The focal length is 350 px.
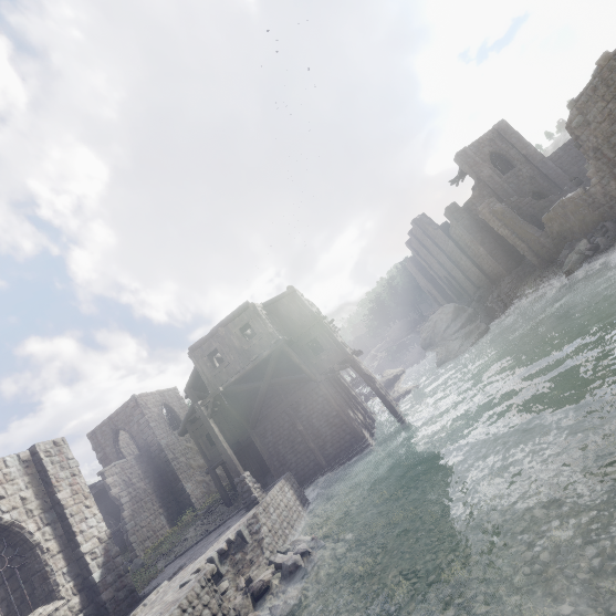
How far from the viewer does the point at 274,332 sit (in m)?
19.5

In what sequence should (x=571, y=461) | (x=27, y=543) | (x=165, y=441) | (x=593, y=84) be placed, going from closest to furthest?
1. (x=571, y=461)
2. (x=27, y=543)
3. (x=593, y=84)
4. (x=165, y=441)

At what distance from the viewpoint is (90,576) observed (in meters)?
12.1

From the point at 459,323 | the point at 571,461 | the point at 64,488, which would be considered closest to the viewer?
the point at 571,461

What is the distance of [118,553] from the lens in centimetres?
1333

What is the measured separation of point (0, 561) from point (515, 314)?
30568 millimetres

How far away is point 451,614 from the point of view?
18.0 feet

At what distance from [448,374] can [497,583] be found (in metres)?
20.1

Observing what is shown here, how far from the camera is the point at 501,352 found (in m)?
19.7

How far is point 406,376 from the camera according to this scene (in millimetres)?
37812

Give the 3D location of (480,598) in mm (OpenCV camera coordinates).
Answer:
(2545, 4289, 5400)

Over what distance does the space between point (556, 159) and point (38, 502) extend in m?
46.2

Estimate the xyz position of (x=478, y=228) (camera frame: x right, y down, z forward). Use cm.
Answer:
(1693, -794, 3504)

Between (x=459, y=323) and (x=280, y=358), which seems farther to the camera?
(x=459, y=323)

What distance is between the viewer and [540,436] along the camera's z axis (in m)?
8.72

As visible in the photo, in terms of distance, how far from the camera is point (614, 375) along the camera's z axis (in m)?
9.00

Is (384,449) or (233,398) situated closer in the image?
(384,449)

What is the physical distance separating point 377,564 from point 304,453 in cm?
1242

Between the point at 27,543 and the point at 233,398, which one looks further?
the point at 233,398

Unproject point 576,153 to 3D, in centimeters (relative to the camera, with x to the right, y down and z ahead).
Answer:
(2661, -1535, 3466)

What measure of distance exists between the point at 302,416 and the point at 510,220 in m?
23.4

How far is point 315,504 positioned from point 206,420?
586 centimetres

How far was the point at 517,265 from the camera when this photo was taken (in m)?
34.0
